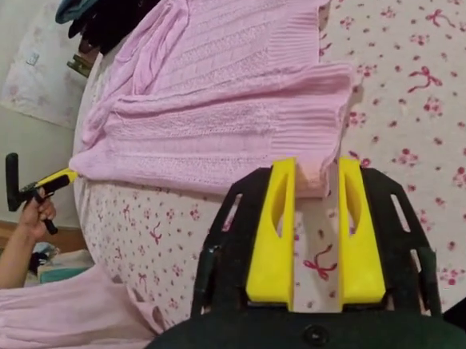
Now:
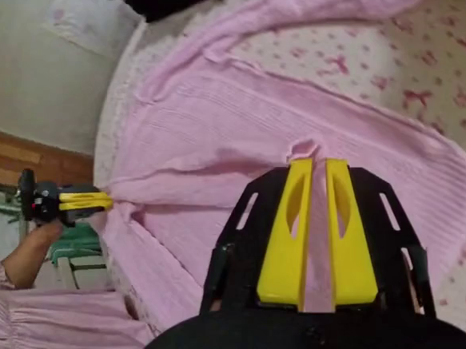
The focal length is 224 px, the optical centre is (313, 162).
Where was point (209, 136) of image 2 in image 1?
[177, 56]
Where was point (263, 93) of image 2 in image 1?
[208, 19]
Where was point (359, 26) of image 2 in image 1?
out of view
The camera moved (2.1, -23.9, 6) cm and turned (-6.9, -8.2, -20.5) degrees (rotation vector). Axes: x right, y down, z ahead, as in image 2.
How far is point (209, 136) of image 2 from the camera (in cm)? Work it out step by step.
Match in image 1: (177, 56)
Lens distortion: too large to triangulate
Estimated depth ≈ 24.2 cm
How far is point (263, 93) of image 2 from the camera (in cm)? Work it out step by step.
Match in image 1: (208, 19)
Lens distortion: too large to triangulate
Estimated depth ≈ 22.7 cm
